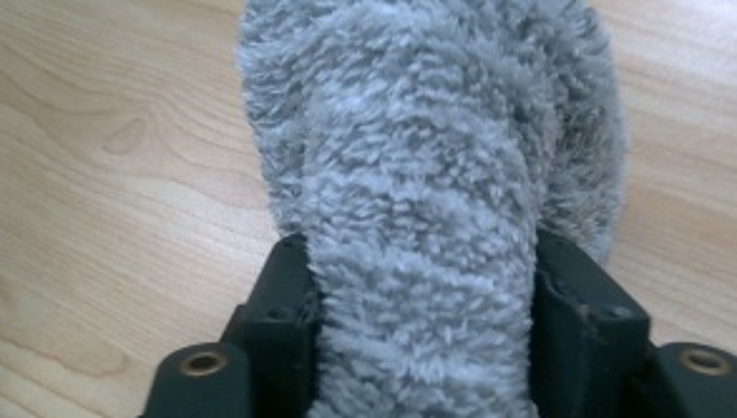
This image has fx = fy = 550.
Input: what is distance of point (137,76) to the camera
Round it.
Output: I'd estimate 0.19 meters.
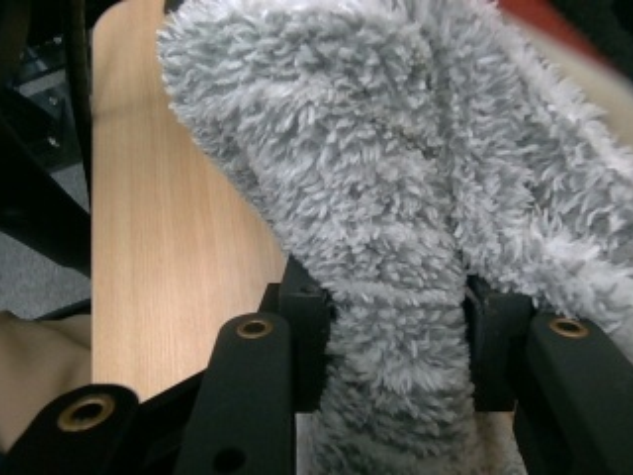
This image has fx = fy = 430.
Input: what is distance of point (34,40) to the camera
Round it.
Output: I'd estimate 1.35 meters.
